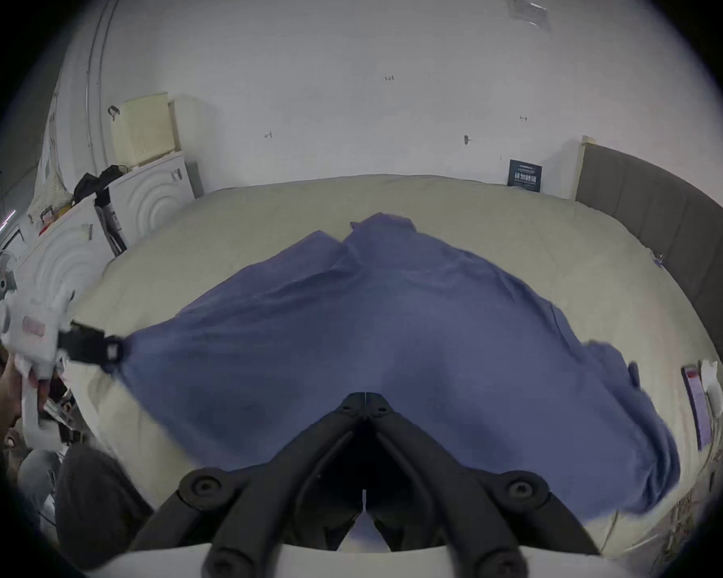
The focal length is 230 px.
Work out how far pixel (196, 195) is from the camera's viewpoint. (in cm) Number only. 128.3
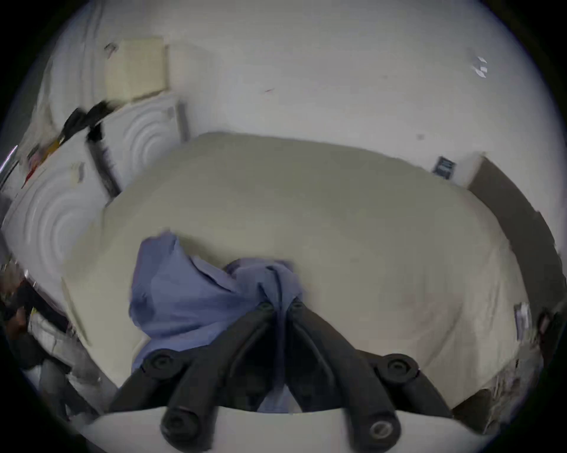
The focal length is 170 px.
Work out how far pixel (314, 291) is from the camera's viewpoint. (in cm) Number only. 26.7
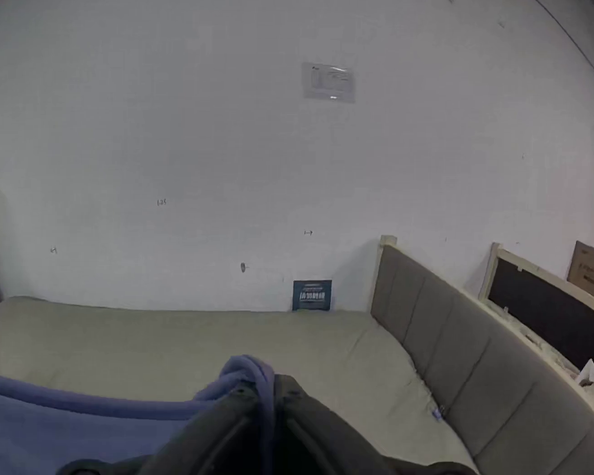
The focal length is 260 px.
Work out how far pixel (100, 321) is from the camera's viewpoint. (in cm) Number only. 81.9
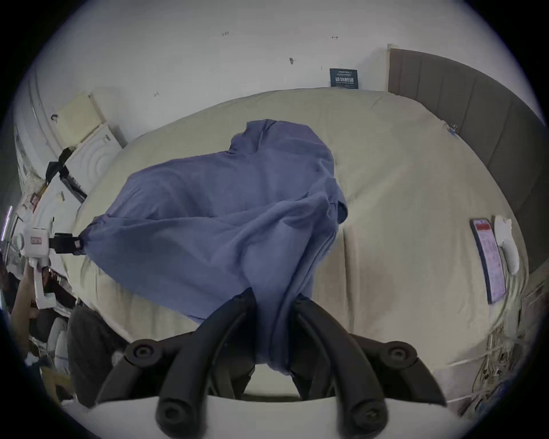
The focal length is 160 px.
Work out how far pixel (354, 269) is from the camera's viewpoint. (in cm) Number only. 16.6
